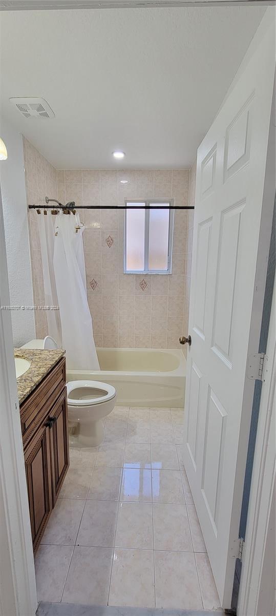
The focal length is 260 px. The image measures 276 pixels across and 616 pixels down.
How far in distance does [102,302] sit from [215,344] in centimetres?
214

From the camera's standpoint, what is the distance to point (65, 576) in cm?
112

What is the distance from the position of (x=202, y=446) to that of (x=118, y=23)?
190 centimetres

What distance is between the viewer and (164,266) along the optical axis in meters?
3.04

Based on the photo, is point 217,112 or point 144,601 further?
point 217,112

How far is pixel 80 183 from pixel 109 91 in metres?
1.49

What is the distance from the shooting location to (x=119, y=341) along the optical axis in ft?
10.5

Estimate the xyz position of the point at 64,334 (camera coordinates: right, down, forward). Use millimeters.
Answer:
(-718, 262, 2502)

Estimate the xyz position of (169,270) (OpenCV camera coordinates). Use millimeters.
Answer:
(370, -439, 2996)

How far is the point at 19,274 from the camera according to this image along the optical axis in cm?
206

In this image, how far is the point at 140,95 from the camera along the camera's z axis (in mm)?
1484

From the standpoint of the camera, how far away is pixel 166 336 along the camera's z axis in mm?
3135

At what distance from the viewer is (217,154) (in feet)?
3.65

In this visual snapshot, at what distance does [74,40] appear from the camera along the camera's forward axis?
1124 mm

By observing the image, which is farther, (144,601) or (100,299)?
(100,299)

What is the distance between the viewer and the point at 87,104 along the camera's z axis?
1.58 m

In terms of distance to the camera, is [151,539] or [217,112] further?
[217,112]

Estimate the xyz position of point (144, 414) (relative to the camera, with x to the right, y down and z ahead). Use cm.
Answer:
(6, 98, 238)

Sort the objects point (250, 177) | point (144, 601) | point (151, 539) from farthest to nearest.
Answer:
point (151, 539) > point (144, 601) > point (250, 177)

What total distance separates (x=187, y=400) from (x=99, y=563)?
89 centimetres

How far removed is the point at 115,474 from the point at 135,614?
0.71m

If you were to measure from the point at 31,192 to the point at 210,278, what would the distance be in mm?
1855

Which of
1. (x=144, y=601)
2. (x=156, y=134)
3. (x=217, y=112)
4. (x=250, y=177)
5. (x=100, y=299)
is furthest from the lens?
(x=100, y=299)
